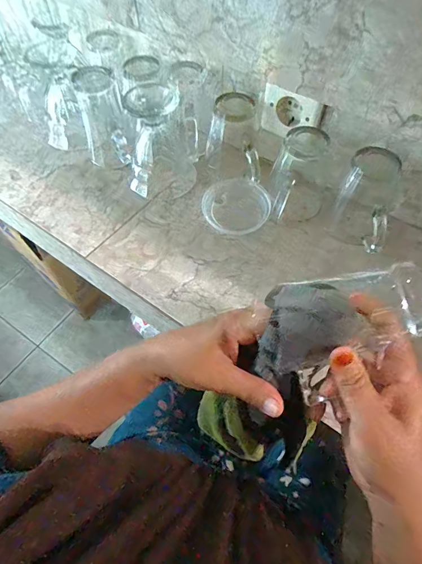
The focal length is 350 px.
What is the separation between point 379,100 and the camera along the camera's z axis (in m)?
0.26

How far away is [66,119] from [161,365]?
44.5 centimetres

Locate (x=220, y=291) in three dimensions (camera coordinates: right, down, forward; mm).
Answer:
(12, 12, 412)

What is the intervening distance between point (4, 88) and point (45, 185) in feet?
0.84

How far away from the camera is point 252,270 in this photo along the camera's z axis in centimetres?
42.9

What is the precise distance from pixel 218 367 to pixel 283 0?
275 millimetres

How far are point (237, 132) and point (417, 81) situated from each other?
1.016ft

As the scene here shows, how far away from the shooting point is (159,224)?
472mm

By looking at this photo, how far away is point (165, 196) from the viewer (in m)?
0.50

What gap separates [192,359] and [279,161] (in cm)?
27.7

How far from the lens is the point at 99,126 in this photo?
1.668 feet

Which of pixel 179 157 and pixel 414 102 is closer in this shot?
pixel 414 102

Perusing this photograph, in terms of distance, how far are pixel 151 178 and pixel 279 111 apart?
0.20 m

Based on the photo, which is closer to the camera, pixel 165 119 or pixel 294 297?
pixel 294 297

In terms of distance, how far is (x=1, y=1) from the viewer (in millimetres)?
561

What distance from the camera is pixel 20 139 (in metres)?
0.56

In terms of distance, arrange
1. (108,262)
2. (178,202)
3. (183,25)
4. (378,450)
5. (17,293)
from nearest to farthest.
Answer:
(378,450), (183,25), (108,262), (178,202), (17,293)

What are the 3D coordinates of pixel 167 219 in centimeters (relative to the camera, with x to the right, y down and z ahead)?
(-5.9, -8.4, 47.7)

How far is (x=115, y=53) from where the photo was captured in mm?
531

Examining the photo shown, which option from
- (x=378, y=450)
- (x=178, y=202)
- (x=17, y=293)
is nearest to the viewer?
(x=378, y=450)

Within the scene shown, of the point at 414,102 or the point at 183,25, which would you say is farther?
the point at 183,25

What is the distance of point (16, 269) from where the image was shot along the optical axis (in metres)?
1.36

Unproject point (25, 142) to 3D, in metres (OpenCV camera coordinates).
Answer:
(-0.296, -0.223, 0.562)
